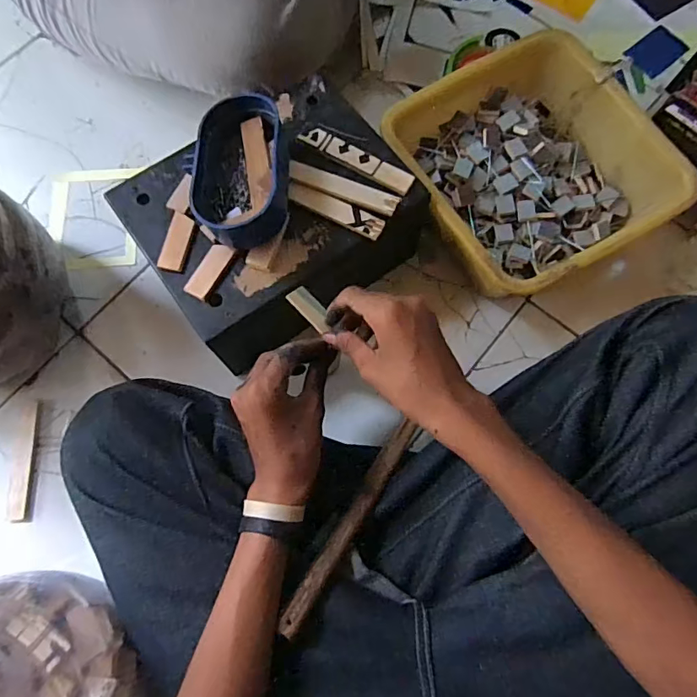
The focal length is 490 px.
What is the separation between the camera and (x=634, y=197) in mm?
588

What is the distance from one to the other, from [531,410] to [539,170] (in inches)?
13.18

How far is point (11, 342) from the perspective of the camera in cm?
50.6

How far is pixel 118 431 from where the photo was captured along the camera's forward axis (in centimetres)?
42.9

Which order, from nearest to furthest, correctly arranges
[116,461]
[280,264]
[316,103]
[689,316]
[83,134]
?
[689,316] < [116,461] < [280,264] < [316,103] < [83,134]

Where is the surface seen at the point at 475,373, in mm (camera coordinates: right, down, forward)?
(154, 30, 592)

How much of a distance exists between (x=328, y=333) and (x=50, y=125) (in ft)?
1.79

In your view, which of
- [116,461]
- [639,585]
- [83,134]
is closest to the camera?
[639,585]

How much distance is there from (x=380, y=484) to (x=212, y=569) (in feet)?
0.54

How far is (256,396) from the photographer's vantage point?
38.9 cm

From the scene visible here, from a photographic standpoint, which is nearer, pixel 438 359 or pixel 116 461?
pixel 438 359

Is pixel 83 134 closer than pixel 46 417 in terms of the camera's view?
No

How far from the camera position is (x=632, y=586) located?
321 mm

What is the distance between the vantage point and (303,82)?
543 mm

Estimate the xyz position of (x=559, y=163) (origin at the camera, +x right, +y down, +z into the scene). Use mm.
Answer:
(262, -230, 606)

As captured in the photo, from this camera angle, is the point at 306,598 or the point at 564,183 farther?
the point at 564,183

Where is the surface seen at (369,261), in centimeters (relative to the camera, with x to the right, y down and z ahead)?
(2.6, -11.1, 61.7)

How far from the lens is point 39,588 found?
0.45 m

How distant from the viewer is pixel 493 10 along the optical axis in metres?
0.75

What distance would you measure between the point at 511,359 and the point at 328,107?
0.36m

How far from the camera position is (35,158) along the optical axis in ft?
2.16

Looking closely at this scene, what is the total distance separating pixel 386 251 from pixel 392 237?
1.9 cm

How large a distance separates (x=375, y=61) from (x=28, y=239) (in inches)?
20.81
